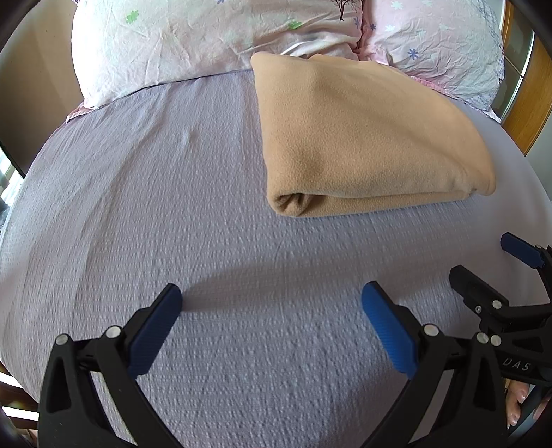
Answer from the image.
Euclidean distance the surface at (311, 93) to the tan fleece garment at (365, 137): 5.1 centimeters
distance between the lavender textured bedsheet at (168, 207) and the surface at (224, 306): 8.3 centimeters
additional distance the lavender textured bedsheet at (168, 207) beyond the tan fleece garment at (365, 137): 2.6 centimeters
